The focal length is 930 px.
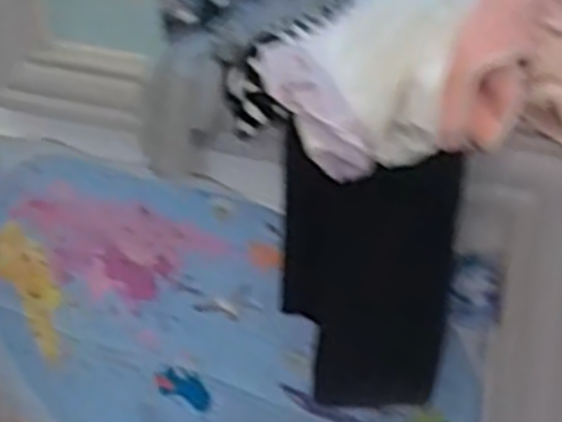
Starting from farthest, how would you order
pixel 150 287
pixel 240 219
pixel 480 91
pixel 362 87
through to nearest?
1. pixel 150 287
2. pixel 240 219
3. pixel 362 87
4. pixel 480 91

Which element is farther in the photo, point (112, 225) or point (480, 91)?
point (112, 225)

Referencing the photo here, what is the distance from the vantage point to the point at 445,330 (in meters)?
1.001

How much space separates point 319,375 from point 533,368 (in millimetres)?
240

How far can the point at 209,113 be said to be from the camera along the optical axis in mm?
1025

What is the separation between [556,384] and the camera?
99.5cm

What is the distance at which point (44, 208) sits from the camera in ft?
4.175

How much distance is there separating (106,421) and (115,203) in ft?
1.309

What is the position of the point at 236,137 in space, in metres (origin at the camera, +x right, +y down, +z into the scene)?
(-0.047, -0.078, 0.997)

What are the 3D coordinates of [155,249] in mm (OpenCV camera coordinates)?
(-158, 48, 1188)

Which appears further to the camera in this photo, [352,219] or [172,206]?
[172,206]

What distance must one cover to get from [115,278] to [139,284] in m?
0.034

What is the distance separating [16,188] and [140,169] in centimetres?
25.9

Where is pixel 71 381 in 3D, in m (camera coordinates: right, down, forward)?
(-0.306, 0.250, 1.389)

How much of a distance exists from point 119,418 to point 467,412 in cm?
55.1

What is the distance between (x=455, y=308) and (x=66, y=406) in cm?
68.2

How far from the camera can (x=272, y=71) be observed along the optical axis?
970 mm

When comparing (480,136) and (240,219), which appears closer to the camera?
(480,136)

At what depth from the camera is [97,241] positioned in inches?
49.02

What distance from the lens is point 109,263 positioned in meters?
1.253

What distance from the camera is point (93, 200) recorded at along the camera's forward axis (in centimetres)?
119.4

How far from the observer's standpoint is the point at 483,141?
853 mm

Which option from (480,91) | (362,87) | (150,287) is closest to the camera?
(480,91)
